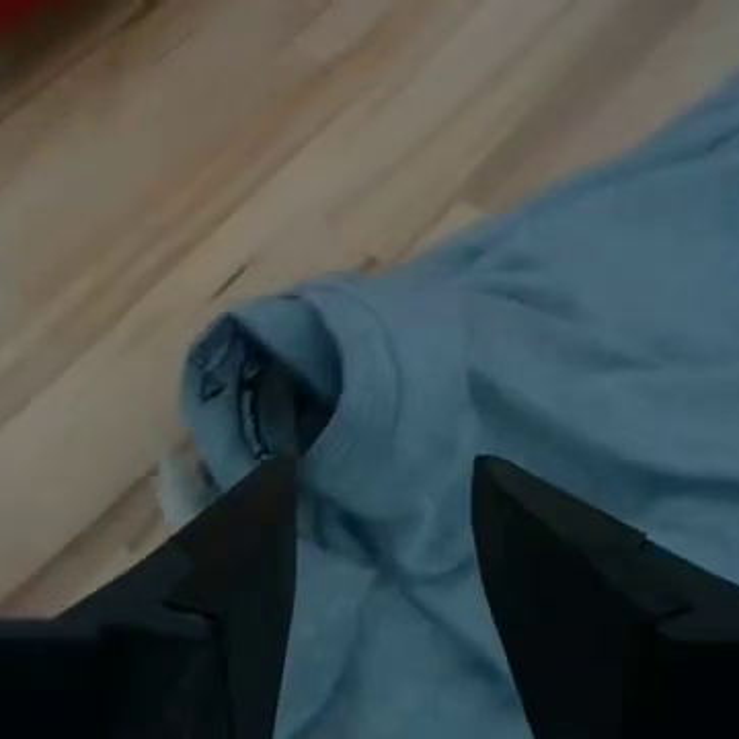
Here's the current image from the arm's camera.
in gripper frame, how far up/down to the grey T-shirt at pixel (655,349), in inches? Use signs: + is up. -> -1.2
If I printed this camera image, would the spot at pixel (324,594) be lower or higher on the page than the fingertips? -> lower
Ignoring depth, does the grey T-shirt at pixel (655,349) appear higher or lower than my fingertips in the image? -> higher
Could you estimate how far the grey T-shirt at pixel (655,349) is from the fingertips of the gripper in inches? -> 8.5
